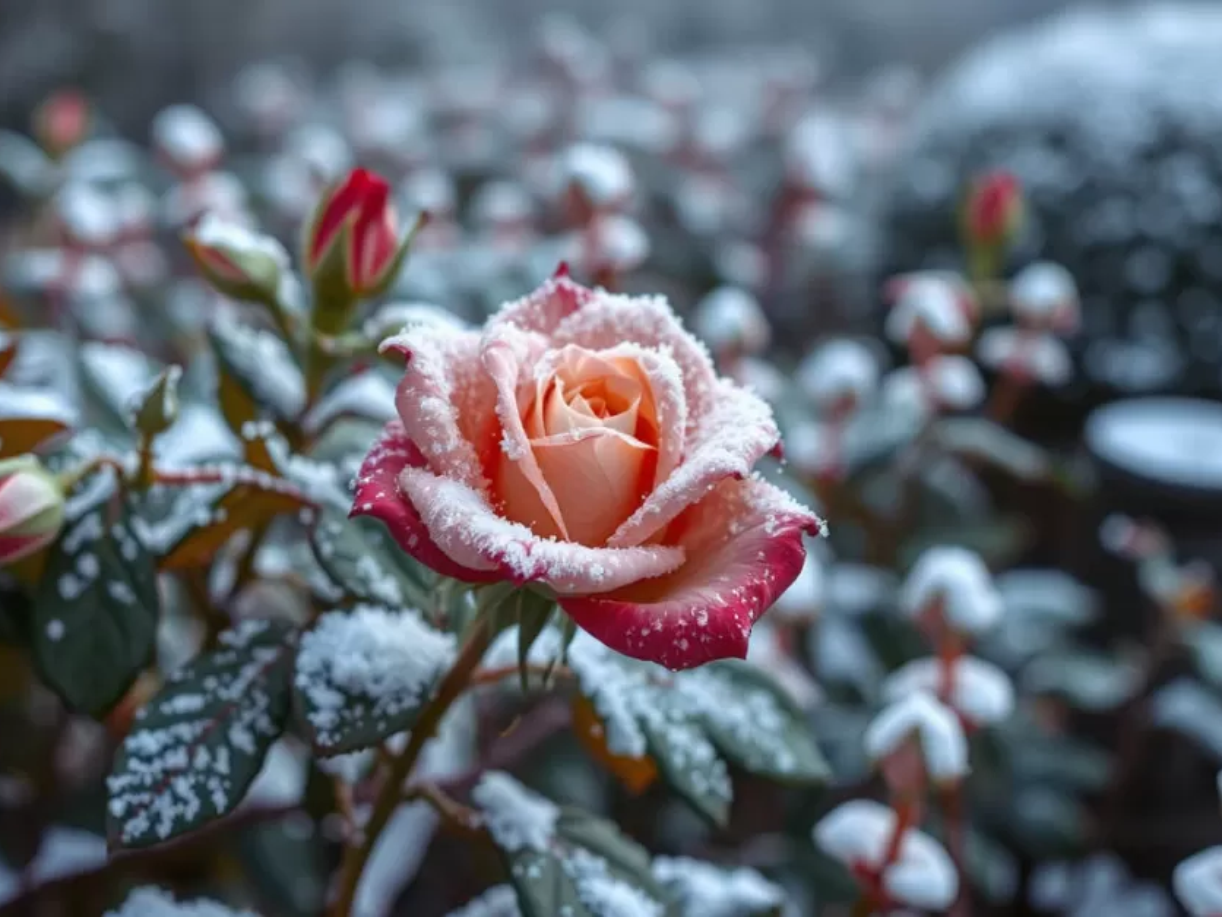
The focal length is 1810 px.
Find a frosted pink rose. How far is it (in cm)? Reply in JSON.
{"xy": [589, 471], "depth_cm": 31.5}
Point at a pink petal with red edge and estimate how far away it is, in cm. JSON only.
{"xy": [525, 549], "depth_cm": 30.4}
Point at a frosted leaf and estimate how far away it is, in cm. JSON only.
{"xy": [199, 739], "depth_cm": 36.9}
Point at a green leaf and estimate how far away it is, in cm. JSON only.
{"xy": [95, 604], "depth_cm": 38.3}
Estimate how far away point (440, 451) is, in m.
0.318
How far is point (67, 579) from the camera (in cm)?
38.4
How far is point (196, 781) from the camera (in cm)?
36.1
